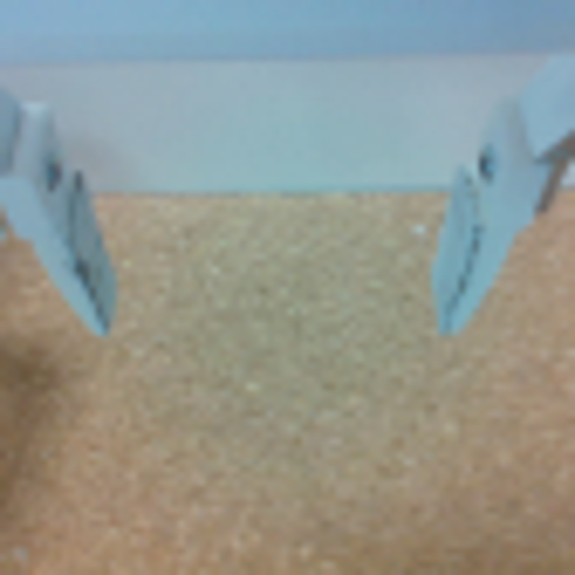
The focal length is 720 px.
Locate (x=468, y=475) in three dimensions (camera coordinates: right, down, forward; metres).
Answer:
(0.088, 0.094, 0.363)

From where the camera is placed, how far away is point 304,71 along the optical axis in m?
0.47

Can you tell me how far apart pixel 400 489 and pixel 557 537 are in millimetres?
75

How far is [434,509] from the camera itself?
0.35 m

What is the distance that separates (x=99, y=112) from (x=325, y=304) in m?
0.21

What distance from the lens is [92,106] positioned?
0.49 m

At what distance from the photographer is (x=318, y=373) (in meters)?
0.41

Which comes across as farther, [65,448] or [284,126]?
[284,126]

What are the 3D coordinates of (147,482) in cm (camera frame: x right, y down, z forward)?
(-7.7, 10.2, 37.7)

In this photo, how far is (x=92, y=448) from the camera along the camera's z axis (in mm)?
393

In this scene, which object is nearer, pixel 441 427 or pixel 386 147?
pixel 441 427

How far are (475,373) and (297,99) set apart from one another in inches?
8.42

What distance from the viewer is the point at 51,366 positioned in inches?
16.96

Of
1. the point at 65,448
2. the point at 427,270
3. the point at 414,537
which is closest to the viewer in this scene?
the point at 414,537

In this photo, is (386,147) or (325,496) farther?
(386,147)

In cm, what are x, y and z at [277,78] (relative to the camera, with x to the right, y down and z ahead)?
(-1.1, -13.7, 47.0)

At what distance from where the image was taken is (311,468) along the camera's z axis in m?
0.37

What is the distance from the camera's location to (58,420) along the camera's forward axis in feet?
1.33

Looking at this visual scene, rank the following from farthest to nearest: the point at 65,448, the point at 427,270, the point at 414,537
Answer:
the point at 427,270 → the point at 65,448 → the point at 414,537

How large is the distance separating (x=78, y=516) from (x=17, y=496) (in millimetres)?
38

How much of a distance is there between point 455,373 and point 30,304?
0.27 meters

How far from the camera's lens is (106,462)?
0.39 meters

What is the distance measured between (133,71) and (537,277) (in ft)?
0.94
